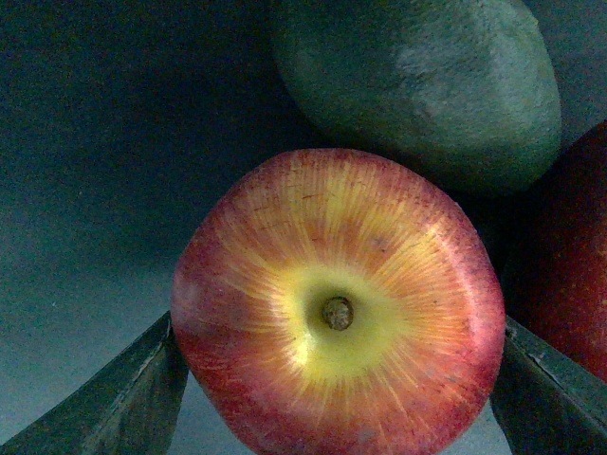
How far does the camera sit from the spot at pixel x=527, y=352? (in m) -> 0.078
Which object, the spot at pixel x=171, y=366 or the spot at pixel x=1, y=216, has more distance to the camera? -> spot at pixel x=1, y=216
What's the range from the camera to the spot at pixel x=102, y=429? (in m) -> 0.060
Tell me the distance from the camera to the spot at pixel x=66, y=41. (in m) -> 0.141
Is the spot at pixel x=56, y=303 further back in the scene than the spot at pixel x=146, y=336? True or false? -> true
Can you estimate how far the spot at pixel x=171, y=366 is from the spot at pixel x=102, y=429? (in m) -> 0.020
